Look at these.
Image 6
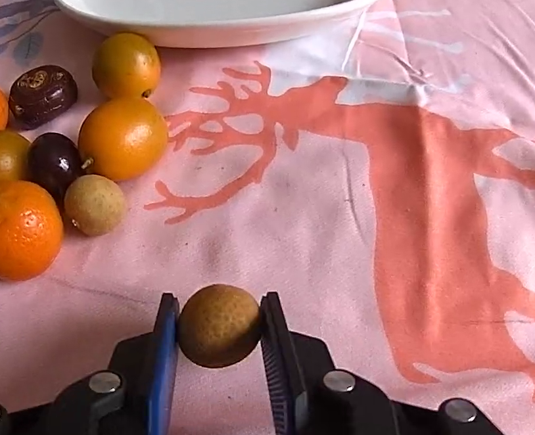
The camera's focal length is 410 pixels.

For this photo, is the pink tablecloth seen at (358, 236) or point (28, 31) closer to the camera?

the pink tablecloth seen at (358, 236)

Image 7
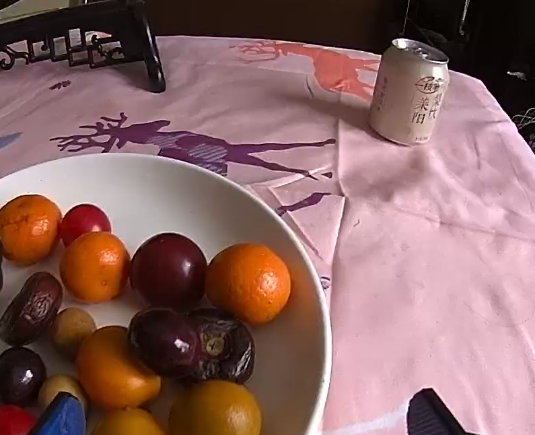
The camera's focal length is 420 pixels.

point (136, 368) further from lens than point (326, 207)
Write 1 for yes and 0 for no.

0

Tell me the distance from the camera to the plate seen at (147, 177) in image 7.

26.2 centimetres

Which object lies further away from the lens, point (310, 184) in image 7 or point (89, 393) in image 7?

point (310, 184) in image 7

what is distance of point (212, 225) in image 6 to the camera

16.5 centimetres

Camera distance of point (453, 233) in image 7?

27.5 centimetres

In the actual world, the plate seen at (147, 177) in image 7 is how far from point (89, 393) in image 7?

14.9 centimetres

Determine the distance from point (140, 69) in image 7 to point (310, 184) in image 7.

29.0 centimetres

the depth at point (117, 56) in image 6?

18.1 centimetres

